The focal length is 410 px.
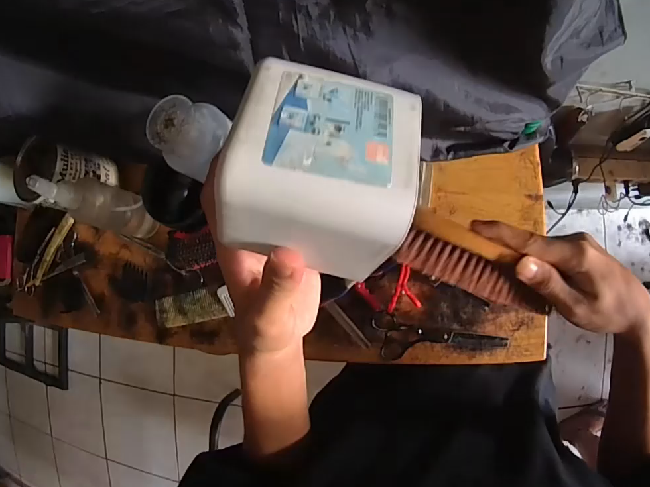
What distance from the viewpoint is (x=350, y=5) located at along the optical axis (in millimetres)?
223

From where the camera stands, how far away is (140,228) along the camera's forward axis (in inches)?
19.23

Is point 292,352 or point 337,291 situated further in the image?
point 337,291

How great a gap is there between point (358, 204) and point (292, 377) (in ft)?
0.592

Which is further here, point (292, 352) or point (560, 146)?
point (560, 146)

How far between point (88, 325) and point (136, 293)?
10.9 cm

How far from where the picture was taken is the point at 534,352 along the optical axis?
0.395 m

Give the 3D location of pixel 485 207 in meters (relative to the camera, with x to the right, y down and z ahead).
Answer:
(0.176, -0.038, 0.420)

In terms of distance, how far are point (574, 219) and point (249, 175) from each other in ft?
4.482

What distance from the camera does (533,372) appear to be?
1.350ft

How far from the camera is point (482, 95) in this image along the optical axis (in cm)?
30.2

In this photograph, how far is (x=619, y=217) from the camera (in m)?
1.196

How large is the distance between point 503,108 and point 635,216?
1.258 metres

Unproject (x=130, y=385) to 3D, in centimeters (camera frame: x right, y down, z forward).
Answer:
(-77.5, 58.4, 144.0)

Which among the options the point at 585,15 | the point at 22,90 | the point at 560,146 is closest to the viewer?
the point at 585,15

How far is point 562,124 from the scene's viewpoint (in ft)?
1.827

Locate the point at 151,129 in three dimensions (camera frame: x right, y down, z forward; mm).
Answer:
(-132, -87, 282)

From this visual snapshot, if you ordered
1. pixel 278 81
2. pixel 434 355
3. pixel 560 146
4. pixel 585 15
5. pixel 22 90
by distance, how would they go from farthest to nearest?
pixel 560 146 > pixel 434 355 > pixel 22 90 > pixel 585 15 > pixel 278 81

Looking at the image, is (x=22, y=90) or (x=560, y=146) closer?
(x=22, y=90)

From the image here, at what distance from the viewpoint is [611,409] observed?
0.283 meters

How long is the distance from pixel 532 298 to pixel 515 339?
147 millimetres

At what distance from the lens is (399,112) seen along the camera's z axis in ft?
0.611

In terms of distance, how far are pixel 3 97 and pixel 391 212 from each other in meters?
0.343
